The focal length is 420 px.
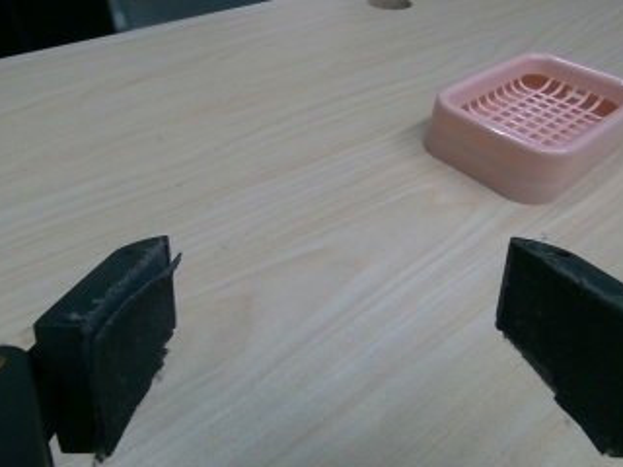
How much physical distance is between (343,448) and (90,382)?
111mm

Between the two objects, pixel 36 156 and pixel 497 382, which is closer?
pixel 497 382

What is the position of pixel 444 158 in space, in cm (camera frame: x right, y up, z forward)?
(8.2, 4.6, 26.4)

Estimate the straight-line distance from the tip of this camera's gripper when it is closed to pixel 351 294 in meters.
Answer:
0.084

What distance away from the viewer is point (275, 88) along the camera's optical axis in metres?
0.327

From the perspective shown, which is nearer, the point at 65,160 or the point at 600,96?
the point at 65,160

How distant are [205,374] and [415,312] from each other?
0.306 feet

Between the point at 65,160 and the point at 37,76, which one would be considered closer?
the point at 65,160

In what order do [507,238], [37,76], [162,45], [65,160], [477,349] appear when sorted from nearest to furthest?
[477,349] → [507,238] → [65,160] → [37,76] → [162,45]

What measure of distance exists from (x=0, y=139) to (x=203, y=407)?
240 millimetres

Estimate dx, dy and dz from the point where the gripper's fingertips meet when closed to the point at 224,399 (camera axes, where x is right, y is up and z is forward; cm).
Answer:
(-3.9, -5.6, 4.5)

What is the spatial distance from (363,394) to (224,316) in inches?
2.63

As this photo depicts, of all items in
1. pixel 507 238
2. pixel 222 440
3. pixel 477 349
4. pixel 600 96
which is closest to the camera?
pixel 222 440

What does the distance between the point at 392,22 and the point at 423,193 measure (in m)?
0.262

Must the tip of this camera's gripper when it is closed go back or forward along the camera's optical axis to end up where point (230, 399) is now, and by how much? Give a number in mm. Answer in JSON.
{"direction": "forward", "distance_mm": 45}

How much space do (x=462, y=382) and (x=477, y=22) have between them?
0.393 meters

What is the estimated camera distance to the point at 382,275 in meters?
0.203

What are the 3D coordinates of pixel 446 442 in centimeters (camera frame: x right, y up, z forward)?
(4.8, -7.4, 15.1)

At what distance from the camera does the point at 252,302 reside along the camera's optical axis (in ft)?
0.623

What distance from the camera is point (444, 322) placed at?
0.185 meters

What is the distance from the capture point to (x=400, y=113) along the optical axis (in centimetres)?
30.4

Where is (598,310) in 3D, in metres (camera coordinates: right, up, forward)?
(0.048, -0.013, 0.071)

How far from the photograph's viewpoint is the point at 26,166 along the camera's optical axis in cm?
25.4

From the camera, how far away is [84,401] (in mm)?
63

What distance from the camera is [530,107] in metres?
0.285

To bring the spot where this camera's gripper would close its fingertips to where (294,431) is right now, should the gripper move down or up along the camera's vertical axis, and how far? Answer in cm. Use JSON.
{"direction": "down", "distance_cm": 6.4}

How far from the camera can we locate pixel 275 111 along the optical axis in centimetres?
30.3
